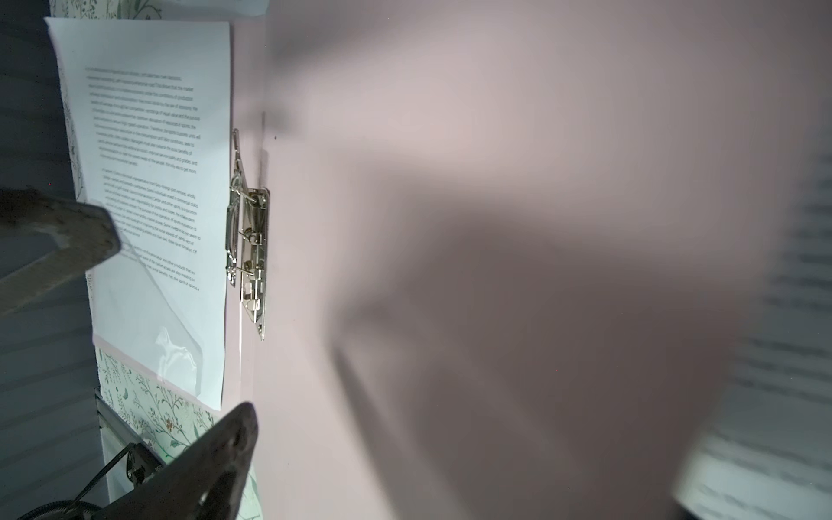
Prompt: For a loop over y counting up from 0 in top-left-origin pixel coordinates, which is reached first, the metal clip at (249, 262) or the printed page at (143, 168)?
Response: the printed page

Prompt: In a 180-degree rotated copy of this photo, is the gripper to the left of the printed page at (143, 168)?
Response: yes

